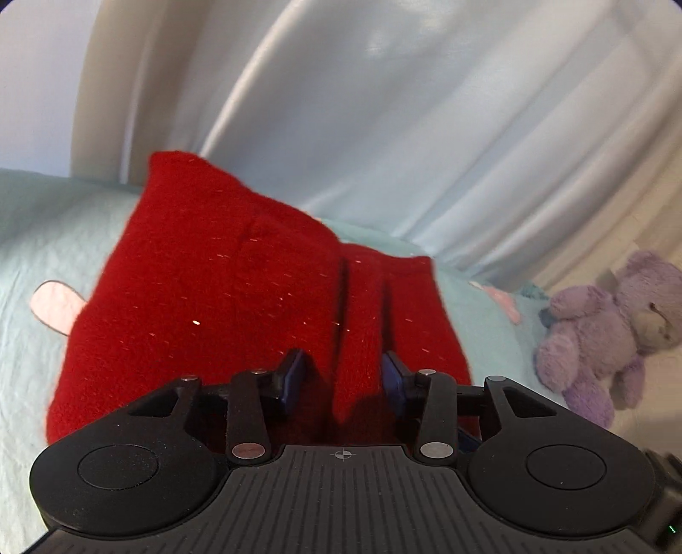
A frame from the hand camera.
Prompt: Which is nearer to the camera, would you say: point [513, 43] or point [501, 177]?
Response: Point [513, 43]

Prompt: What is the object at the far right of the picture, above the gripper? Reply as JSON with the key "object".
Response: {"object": "purple teddy bear"}

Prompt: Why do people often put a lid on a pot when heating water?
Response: A lid keeps the heat in, so the water boils faster and uses less energy.

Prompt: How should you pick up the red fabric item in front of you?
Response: Pinch a fold of the fabric gently and lift slowly so it doesn't snag or stretch.

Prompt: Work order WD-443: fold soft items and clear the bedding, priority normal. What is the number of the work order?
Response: It's WD-443.

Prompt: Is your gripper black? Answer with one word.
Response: Yes

